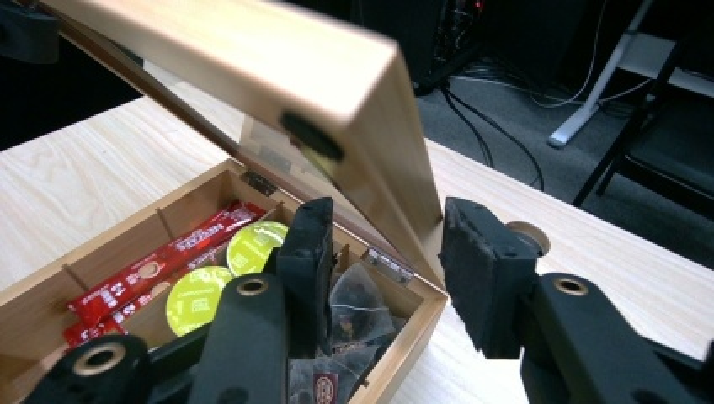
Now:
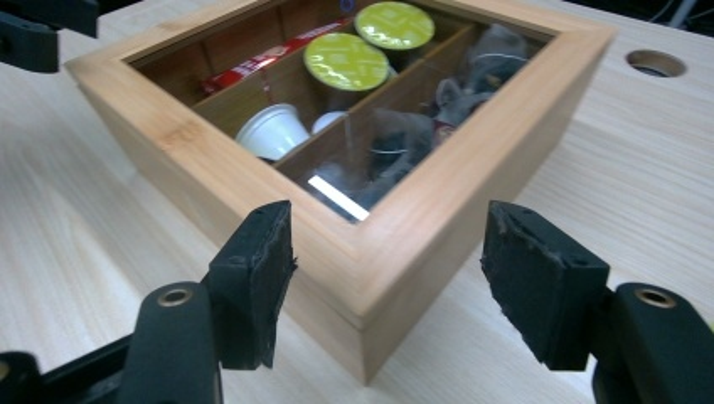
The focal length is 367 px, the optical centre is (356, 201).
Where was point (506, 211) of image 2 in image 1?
on the gripper
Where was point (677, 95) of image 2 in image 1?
hidden
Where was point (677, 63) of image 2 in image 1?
[543, 235]
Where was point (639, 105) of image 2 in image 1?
hidden
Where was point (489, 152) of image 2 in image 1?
out of view
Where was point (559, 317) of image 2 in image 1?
on the gripper
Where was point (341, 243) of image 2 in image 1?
out of view
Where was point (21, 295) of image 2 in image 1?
out of view
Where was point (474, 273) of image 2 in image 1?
out of view
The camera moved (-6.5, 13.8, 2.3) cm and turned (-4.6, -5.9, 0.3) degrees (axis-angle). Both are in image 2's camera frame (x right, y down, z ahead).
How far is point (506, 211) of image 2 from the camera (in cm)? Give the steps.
Same point in image 1: it moves with the camera, so can't triangulate
Estimated depth ~ 8.9 cm
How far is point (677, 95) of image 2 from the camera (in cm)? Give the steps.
Same point in image 1: hidden, so can't triangulate
Estimated depth ~ 31.1 cm
